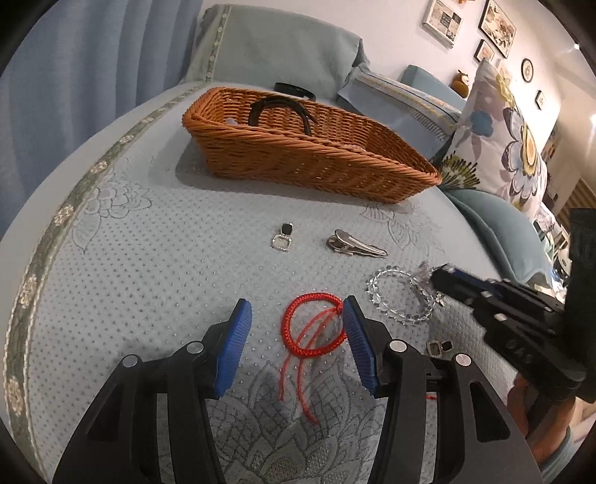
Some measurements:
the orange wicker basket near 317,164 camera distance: 19.7 cm.
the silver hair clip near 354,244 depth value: 18.2 cm.
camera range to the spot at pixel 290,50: 77.5 cm.
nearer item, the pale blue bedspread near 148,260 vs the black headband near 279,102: The pale blue bedspread.
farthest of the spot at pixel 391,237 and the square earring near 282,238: The spot at pixel 391,237.
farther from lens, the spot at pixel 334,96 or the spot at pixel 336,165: The spot at pixel 334,96.
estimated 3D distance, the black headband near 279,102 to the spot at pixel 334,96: 98.4 cm.
